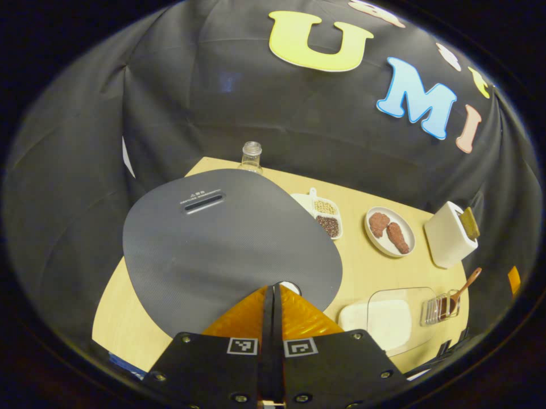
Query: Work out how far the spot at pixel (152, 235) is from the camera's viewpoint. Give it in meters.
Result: 0.179
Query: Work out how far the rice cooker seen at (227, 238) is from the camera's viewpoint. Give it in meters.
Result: 0.195
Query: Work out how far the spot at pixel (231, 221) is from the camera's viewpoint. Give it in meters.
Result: 0.211
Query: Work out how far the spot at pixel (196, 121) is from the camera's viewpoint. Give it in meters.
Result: 0.624
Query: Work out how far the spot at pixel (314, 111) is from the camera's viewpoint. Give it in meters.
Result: 0.559
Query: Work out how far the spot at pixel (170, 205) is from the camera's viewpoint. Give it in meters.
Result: 0.213
